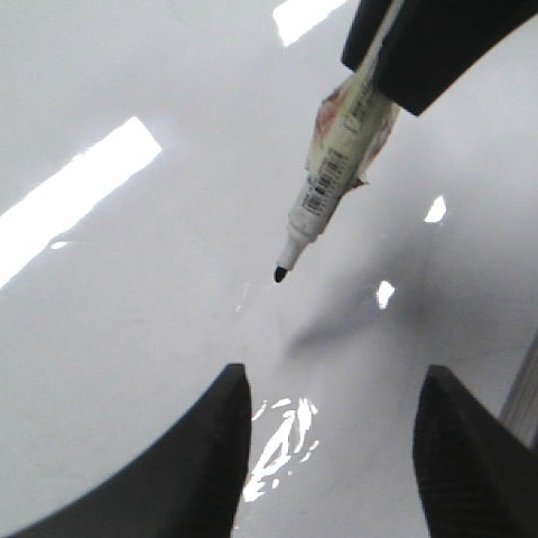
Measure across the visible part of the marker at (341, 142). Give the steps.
Physical size ≈ 2.2 cm
Edges: (315, 129), (373, 158)
Size in pixels = √((373 − 315)² + (158 − 129)²) = 65 px
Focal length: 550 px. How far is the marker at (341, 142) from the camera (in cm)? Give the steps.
Distance from the camera = focal length × physical size ÷ size in pixels = 550 × 2.2 ÷ 65 = 18.6 cm
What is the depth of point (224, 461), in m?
0.09
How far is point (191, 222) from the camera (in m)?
0.25
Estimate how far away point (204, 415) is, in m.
0.09
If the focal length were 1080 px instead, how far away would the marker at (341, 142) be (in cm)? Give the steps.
Distance from the camera = focal length × physical size ÷ size in pixels = 1080 × 2.2 ÷ 65 = 36.6 cm
